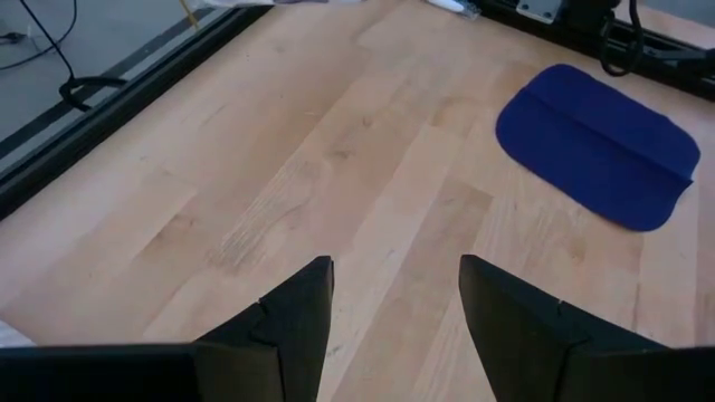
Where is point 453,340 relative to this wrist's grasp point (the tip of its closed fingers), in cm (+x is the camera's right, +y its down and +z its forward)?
(6.0, 8.4, 16.5)

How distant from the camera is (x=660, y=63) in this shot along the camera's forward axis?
1.457 ft

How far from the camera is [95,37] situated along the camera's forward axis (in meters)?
1.652

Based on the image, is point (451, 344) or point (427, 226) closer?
point (451, 344)

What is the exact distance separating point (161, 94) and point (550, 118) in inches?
16.61

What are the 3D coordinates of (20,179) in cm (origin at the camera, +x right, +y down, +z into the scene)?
(-27.9, -2.1, 29.4)

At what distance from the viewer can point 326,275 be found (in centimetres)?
9.2

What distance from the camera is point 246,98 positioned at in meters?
0.382

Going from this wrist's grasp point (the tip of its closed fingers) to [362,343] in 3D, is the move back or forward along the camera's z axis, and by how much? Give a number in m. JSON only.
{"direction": "forward", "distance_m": 0.158}

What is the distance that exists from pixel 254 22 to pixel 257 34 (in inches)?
0.91

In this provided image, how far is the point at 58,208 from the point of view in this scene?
302 millimetres

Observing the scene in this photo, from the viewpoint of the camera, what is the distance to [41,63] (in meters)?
1.540

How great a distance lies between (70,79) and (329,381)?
5.307ft

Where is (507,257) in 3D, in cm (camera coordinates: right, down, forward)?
(12.8, 4.6, 31.4)

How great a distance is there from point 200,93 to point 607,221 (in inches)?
16.85

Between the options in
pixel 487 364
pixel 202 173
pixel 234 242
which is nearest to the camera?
pixel 487 364

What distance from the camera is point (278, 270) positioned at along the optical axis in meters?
0.291

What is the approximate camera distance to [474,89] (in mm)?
420

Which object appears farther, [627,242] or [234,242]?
[627,242]

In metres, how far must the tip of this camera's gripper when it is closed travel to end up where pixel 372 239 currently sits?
0.203

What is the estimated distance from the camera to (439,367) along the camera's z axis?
263mm

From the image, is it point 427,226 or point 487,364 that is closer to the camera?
point 487,364

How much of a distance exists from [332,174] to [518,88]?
0.256 m

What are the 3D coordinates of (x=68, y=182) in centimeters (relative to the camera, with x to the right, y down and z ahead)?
(-25.7, -1.9, 31.5)

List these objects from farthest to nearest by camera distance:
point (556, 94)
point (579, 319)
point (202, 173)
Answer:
point (556, 94) > point (202, 173) > point (579, 319)

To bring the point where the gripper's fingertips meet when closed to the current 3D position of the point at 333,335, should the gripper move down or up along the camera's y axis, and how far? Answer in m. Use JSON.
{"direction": "down", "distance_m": 0.078}

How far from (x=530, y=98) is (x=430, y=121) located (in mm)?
129
